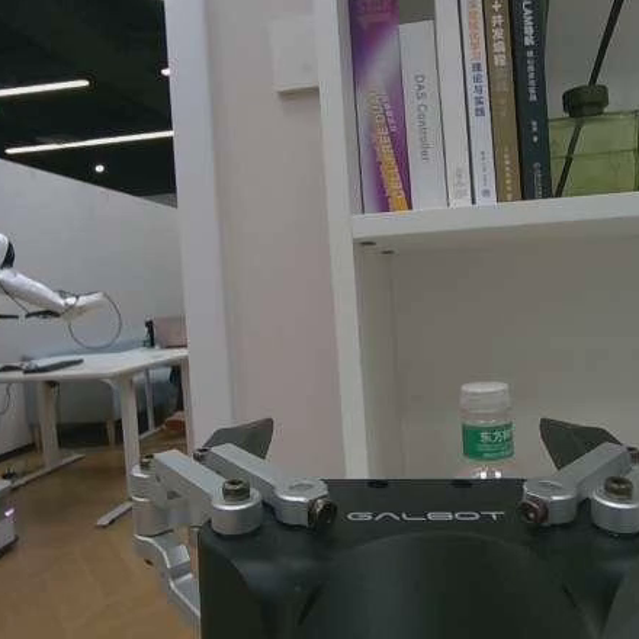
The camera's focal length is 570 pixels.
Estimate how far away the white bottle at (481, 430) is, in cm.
45.4
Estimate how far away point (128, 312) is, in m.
4.937
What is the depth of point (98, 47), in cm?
509.2
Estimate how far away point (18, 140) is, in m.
6.433
